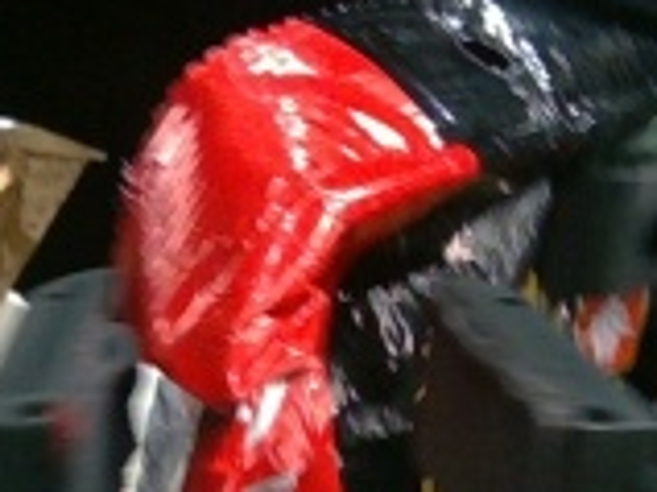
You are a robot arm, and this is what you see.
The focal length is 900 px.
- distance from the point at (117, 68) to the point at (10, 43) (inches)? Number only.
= 7.1
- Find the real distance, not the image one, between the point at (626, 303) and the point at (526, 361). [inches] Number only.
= 3.5
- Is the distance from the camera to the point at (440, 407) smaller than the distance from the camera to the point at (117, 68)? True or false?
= True.
